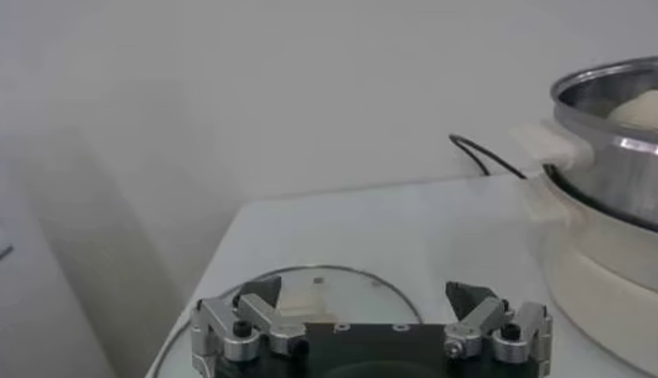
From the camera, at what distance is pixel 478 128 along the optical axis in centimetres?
69.2

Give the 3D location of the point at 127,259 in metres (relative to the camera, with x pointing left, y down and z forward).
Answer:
(0.413, 0.145, 0.845)

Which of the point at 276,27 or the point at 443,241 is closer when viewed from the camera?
the point at 443,241

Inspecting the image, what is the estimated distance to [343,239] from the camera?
60.7 centimetres

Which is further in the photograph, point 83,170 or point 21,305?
point 83,170

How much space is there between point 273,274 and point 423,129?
0.354 m

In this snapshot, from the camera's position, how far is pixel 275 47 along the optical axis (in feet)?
2.149

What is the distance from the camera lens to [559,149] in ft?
1.075

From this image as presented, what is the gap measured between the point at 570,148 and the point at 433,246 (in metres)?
0.269

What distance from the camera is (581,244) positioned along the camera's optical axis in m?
0.362

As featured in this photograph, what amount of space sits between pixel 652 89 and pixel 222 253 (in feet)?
1.969

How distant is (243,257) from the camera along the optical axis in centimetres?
60.8

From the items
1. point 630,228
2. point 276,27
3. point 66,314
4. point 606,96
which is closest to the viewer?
point 630,228

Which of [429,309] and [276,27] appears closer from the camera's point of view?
[429,309]

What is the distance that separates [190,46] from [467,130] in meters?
0.482

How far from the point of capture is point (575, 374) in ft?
1.169

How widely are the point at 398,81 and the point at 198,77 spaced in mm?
330

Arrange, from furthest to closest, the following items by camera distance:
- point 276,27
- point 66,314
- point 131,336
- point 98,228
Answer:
point 131,336 > point 98,228 > point 66,314 > point 276,27

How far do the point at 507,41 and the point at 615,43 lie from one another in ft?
0.552

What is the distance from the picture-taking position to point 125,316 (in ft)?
2.995

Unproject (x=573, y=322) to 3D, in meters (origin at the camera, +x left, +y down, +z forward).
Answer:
(-0.251, 0.137, 0.407)

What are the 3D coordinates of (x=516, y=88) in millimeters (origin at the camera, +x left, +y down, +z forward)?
(-308, -165, 659)

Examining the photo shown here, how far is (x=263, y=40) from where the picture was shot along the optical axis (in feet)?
2.137
